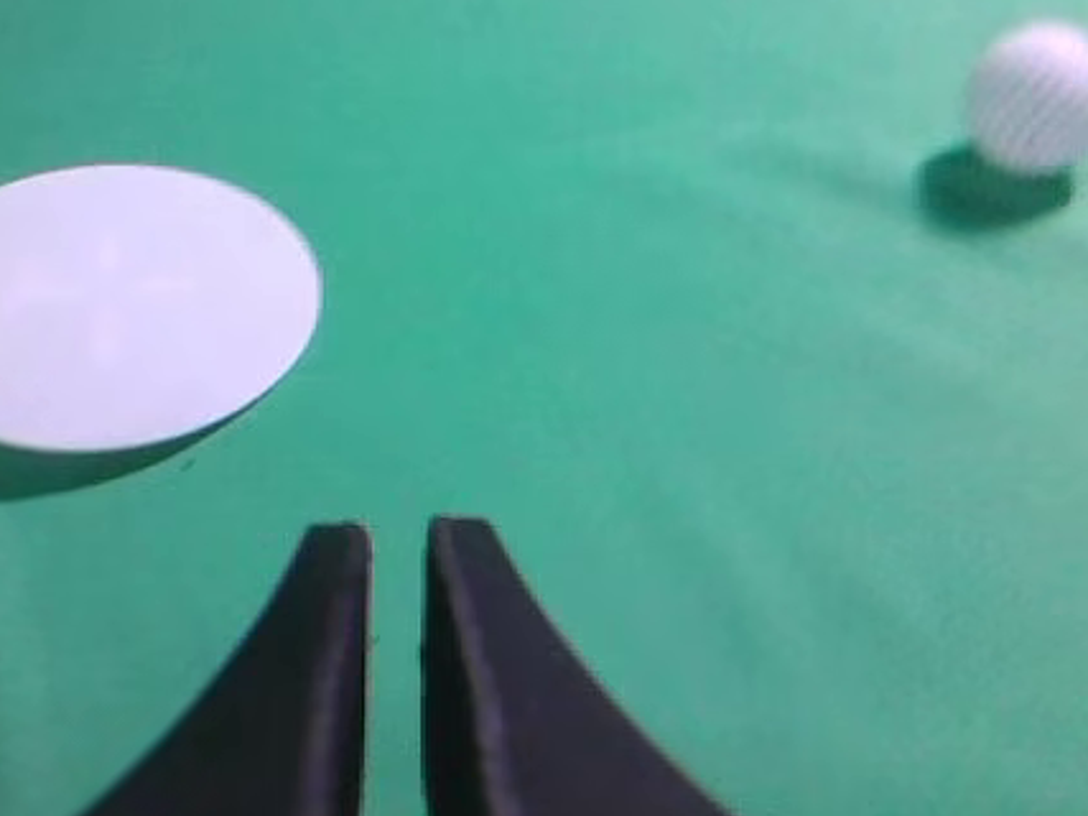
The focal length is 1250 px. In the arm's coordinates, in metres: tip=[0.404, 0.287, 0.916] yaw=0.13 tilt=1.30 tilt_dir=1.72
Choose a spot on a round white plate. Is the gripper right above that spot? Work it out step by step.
Round white plate: pixel (87, 309)
Where the gripper would land: below the picture
Offset right in the picture ≈ -0.092 m
Offset up in the picture ≈ 0.194 m
Picture right, in the arm's axes = (cos(yaw), sin(yaw)) = (cos(0.13), sin(0.13)) = (0.992, 0.130)
Picture up, in the arm's axes = (-sin(yaw), cos(yaw)) = (-0.130, 0.992)
Move = offset right * picture right + offset up * picture up = -0.092 * (0.992, 0.130) + 0.194 * (-0.130, 0.992) = (-0.116, 0.180) m
New position = tip + move = (0.404, 0.287) + (-0.116, 0.180) = (0.288, 0.467) m
Distance to move = sqrt((-0.116)^2 + 0.180^2) = 0.214 m
Lined up (within 0.02 m)? 0.214 >= 0.02, so no
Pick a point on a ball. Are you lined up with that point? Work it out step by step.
Ball: pixel (1045, 87)
Where the gripper would land: below the picture
Offset right in the picture ≈ 0.170 m
Offset up in the picture ≈ 0.229 m
Picture right, in the arm's axes = (cos(yaw), sin(yaw)) = (cos(0.13), sin(0.13)) = (0.992, 0.130)
Picture up, in the arm's axes = (-sin(yaw), cos(yaw)) = (-0.130, 0.992)
Move = offset right * picture right + offset up * picture up = 0.170 * (0.992, 0.130) + 0.229 * (-0.130, 0.992) = (0.139, 0.249) m
New position = tip + move = (0.404, 0.287) + (0.139, 0.249) = (0.543, 0.536) m
Distance to move = sqrt(0.139^2 + 0.249^2) = 0.285 m
Lined up (within 0.02 m)? 0.285 >= 0.02, so no
